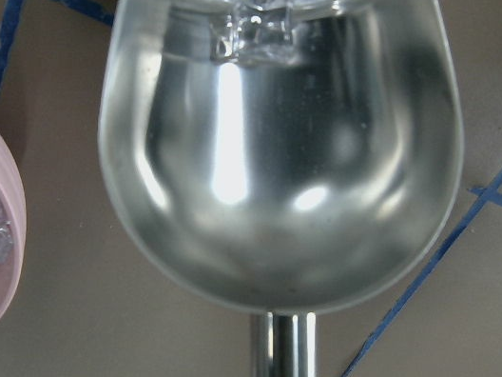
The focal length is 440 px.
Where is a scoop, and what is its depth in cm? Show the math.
Position in the image: (280, 138)
Edge pixels: (107, 188), (456, 188)
Size in pixels = 456 − 107 = 349 px
True size ≈ 12.0 cm
Distance from the camera = focal length × true size ÷ size in pixels = 440 × 12.0 ÷ 349 = 15.1 cm
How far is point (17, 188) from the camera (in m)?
0.25
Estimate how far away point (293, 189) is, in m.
0.14
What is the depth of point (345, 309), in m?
0.43
